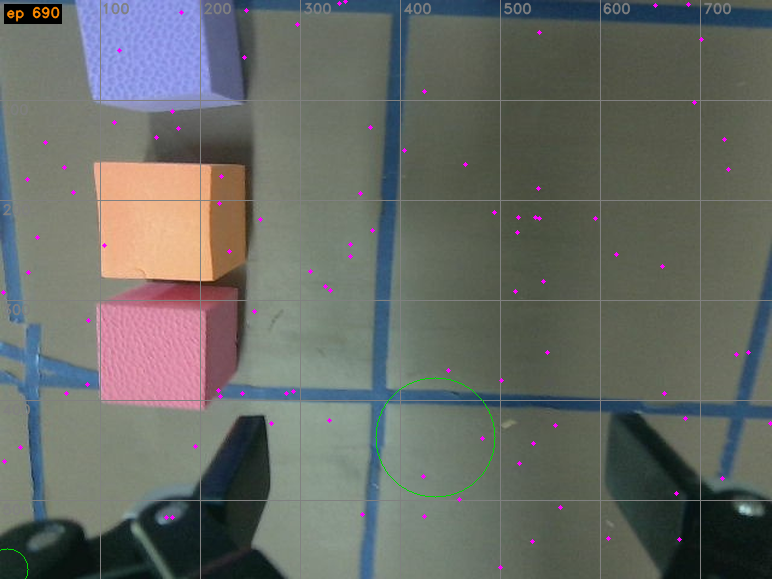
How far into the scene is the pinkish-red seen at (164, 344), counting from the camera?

Estimated at 30.9cm.

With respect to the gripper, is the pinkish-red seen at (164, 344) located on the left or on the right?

From what I can see, left.

